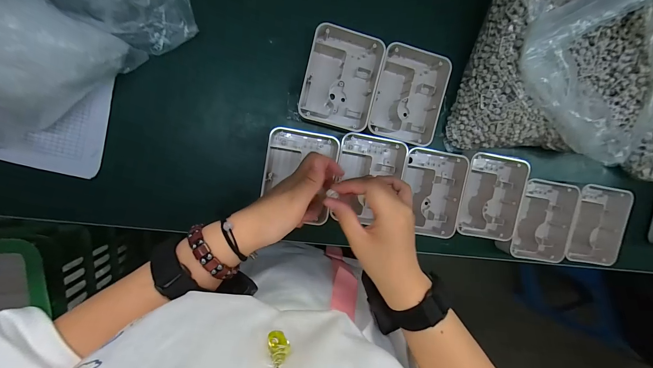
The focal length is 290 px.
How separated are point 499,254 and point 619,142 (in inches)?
9.23

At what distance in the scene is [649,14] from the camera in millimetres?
377

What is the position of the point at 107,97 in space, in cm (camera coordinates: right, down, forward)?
(-29.9, -11.7, 39.3)

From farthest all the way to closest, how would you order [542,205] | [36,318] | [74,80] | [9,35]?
[542,205] > [74,80] > [9,35] > [36,318]

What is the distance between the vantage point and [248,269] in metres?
0.352

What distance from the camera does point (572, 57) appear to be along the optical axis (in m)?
0.398

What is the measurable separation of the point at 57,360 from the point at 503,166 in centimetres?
55.8

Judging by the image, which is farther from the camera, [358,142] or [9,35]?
[358,142]

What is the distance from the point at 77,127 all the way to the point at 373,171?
1.388ft

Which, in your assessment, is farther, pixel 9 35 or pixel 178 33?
pixel 178 33

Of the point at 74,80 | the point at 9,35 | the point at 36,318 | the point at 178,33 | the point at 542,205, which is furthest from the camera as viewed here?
the point at 542,205

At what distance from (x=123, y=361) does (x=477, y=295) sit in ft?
5.305

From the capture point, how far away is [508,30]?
1.194ft

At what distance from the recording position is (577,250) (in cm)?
47.6

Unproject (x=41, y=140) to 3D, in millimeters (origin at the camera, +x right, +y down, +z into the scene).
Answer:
(-381, -59, 385)

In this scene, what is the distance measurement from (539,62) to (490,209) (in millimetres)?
239

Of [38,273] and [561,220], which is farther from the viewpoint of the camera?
[561,220]

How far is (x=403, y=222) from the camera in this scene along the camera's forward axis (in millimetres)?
251

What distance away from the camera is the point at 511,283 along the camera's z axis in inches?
53.06

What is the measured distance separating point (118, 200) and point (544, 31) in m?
0.586

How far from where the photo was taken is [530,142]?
1.415ft

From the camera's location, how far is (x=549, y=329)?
49.33 inches

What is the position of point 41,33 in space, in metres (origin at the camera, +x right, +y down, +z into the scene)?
(-0.290, -0.153, 0.292)
